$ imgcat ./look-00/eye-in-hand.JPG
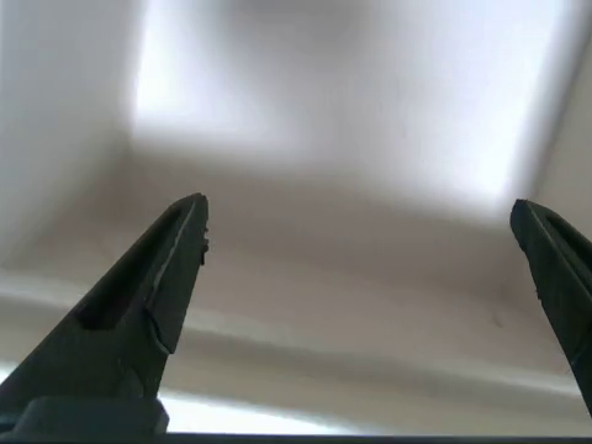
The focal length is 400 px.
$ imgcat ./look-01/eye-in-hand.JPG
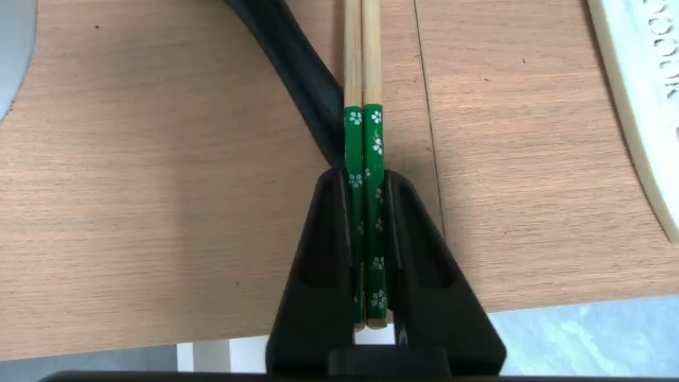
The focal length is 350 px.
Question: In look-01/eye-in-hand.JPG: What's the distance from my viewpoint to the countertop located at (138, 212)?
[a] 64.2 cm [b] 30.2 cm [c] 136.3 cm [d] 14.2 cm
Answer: d

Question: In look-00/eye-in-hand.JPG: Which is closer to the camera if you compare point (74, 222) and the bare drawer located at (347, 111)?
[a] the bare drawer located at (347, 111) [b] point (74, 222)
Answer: b

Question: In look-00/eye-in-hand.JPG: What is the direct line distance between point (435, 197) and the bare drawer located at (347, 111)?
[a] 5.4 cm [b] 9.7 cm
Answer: b

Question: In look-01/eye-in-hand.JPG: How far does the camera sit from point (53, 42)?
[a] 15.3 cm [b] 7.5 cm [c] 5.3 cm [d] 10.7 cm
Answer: a

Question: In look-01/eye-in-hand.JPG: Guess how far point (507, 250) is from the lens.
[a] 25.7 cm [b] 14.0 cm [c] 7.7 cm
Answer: b

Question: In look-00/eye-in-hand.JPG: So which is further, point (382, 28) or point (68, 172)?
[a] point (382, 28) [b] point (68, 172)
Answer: a

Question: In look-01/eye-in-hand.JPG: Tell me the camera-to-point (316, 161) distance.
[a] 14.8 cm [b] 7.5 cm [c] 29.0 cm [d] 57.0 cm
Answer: a

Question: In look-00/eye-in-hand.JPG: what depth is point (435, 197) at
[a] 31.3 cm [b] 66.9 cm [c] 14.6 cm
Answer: a

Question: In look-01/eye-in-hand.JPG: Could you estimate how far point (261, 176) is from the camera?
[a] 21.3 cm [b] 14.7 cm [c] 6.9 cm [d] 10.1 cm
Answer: b

